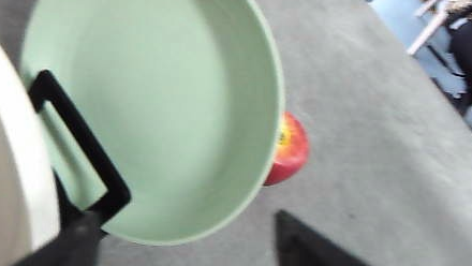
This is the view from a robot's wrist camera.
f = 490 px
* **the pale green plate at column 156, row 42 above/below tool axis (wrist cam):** up by 1.1 centimeters
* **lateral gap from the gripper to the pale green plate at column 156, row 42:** left by 2.2 centimeters
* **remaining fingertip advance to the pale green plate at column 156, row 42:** 22.3 centimeters
